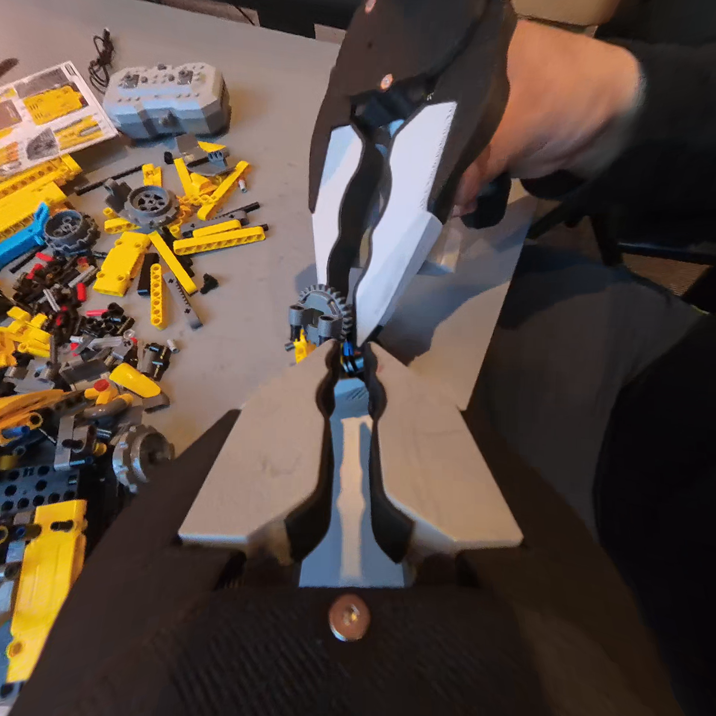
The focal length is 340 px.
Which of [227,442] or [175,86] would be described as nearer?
[227,442]

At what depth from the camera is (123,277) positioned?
268 millimetres

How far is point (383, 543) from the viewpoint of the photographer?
0.075m

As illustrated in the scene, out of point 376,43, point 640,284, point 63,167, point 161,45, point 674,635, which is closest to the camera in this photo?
point 376,43

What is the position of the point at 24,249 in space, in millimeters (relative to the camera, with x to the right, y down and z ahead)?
(-275, -88, 286)

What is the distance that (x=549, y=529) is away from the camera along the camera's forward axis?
6.4 centimetres

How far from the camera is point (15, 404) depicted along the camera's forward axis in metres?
0.173

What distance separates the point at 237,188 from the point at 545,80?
0.246 metres

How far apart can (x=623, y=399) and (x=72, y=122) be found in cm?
57.9

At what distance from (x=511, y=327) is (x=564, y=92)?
20.8 cm

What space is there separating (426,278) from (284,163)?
6.99 inches

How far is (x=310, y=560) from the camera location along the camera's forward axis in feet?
0.630

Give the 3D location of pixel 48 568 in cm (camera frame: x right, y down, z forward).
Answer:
(-14.8, 10.1, 15.7)

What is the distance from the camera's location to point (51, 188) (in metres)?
0.296

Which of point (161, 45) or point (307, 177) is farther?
point (161, 45)

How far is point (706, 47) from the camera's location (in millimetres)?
199

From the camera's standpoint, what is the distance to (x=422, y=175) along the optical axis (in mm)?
142

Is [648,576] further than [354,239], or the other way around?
[648,576]

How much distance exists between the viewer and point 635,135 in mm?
199

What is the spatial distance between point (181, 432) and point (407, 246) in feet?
0.608

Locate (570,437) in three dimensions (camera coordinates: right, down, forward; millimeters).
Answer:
(188, 72, 302)

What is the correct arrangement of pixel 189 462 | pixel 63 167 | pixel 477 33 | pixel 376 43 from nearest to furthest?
pixel 189 462 → pixel 477 33 → pixel 376 43 → pixel 63 167

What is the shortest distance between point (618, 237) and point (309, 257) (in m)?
0.269
